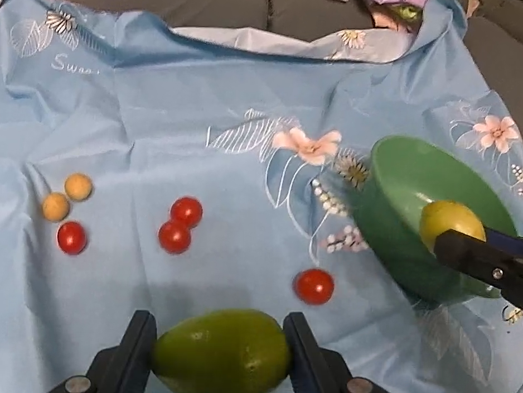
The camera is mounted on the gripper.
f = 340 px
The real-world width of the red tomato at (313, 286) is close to 3.4 centimetres.
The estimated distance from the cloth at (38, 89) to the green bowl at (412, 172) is 51.5 centimetres.
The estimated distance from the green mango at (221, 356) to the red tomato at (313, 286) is 18.8 centimetres.
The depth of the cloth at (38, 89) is 39.7 centimetres.
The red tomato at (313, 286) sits 26.8 centimetres from the camera.
